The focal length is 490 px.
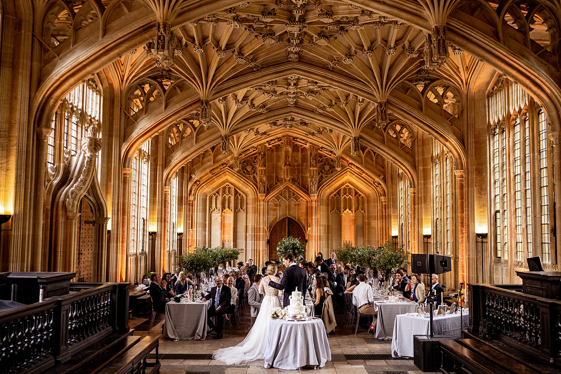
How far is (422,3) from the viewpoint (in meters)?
9.16

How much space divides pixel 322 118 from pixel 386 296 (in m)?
9.28

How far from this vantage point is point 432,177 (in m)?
17.4

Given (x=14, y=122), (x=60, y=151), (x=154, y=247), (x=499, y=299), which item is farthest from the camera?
(x=154, y=247)

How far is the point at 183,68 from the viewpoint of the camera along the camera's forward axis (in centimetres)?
1316

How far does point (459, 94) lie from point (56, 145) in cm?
1019

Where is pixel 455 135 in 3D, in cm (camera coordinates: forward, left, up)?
(1352, -483, 141)

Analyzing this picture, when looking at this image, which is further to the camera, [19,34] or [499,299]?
[19,34]

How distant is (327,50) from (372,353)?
8111mm

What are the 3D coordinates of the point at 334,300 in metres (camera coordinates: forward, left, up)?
(15.12, -1.65, -3.51)

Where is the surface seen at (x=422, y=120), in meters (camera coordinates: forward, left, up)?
(14.02, -4.04, 1.90)

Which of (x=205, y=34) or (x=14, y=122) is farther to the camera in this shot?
(x=205, y=34)

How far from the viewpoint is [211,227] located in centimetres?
2433

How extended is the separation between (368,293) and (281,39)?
6.71 metres

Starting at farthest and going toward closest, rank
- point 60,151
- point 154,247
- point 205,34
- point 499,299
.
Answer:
point 154,247 > point 205,34 > point 60,151 > point 499,299

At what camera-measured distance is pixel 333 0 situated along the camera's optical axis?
9875mm

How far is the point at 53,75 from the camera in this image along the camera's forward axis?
29.7 feet

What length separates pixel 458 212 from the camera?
43.9ft

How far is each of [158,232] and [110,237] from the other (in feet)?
16.4

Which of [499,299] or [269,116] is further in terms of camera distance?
[269,116]

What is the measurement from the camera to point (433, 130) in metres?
13.8

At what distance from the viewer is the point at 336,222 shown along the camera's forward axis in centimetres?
2425

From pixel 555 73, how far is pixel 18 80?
380 inches
